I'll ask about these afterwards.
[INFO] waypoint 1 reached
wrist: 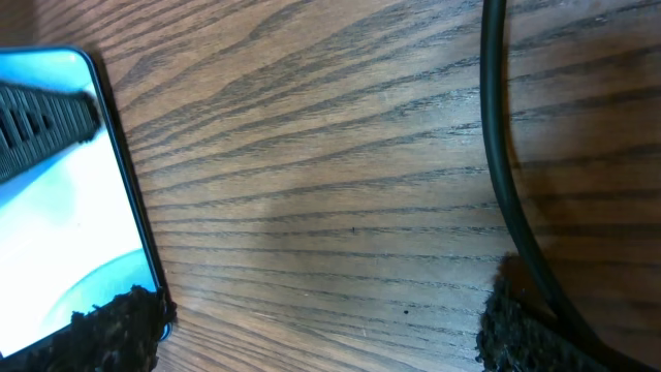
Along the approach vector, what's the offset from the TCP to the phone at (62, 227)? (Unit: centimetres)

6.9

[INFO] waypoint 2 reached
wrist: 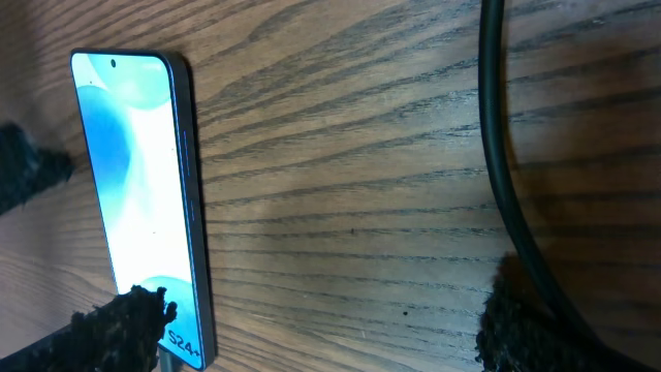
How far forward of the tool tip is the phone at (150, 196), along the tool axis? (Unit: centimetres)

6.4

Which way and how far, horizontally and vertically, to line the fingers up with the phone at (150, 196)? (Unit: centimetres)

left: 8.1, up: 0.3

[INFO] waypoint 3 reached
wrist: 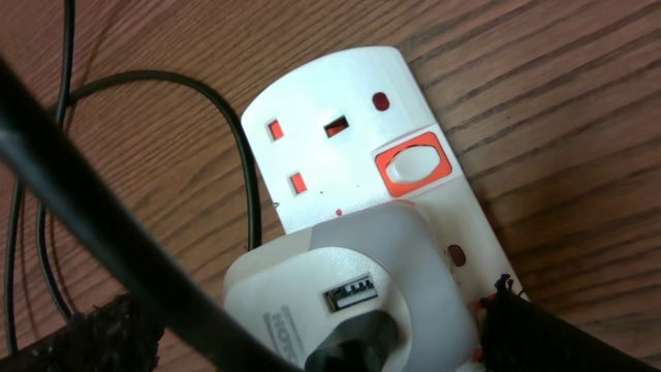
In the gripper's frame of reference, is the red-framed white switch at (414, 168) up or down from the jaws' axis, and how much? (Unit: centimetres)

up: 3.0

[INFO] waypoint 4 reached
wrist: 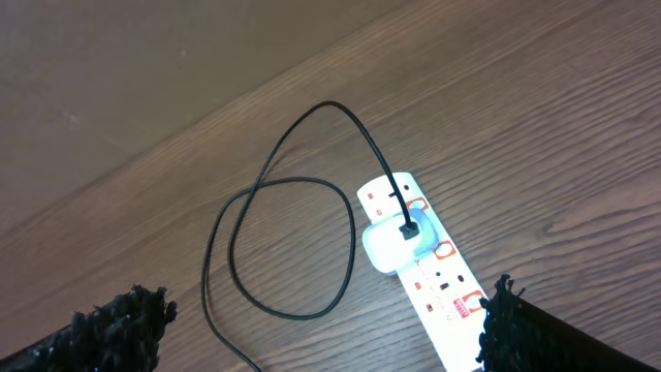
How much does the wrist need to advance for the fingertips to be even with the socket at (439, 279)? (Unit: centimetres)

18.9

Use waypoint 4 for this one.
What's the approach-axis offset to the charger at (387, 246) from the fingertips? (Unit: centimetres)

20.0

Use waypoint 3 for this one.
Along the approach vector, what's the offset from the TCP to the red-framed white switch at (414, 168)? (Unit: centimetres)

3.1

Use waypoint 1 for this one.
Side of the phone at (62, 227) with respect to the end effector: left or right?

left

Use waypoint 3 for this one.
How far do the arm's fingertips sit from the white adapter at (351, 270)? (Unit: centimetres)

2.1

